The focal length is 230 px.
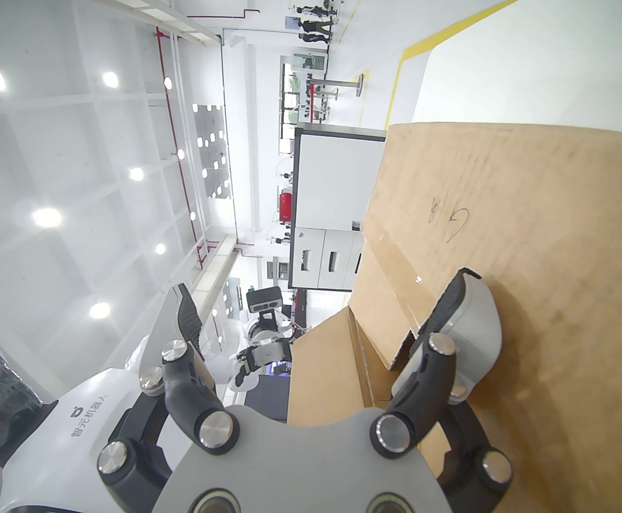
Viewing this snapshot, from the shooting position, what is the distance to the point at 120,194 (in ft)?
13.313

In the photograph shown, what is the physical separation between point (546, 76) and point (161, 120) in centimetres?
631.3

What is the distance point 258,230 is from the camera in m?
6.658

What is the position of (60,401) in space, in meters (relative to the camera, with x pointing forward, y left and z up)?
(0.383, 0.433, -0.248)

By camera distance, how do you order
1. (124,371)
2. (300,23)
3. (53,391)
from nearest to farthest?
(124,371)
(53,391)
(300,23)

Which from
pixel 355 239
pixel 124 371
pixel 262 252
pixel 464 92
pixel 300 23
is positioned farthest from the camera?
pixel 262 252

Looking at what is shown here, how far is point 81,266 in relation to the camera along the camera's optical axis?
3502mm

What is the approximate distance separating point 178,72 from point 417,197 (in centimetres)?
650.0

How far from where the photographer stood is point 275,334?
1.490 feet

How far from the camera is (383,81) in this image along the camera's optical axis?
227.0cm

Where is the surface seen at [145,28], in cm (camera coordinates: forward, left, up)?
(400.5, 308.7, 436.9)

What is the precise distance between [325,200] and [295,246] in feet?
0.770

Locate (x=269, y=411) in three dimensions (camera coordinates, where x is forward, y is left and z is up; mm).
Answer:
(1987, 329, -1275)

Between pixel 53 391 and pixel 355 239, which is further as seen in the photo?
pixel 53 391

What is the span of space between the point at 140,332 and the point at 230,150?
4.386 m

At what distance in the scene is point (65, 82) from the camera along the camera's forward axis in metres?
2.952

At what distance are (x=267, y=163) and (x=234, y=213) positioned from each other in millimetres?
1721

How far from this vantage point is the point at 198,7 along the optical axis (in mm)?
4108

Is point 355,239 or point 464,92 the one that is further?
point 355,239

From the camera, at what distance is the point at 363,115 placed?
2846mm

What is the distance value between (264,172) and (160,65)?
300.5 cm

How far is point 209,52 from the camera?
460.5 centimetres

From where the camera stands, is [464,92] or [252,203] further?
[252,203]
